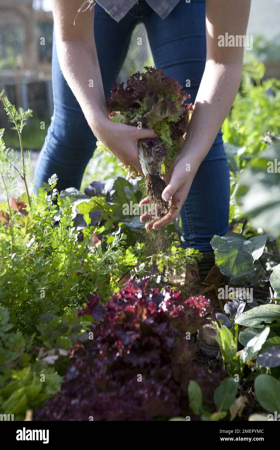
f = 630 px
which is deeper the red lettuce plant in bed at (134, 358) or the lollo rossa lettuce at (156, 115) It's the lollo rossa lettuce.
Measure longest side of the exposed root ball at (156, 192). Use cm. Estimated 9 cm.
Measure the width of the boot at (208, 288) from the image. Use cm. I'd put it at 8 cm.
The red lettuce plant in bed at (134, 358) — real length in cm? I'd say 35 cm.
To grasp the exposed root ball at (156, 192), what opening width is needed in cm? About 5 cm.
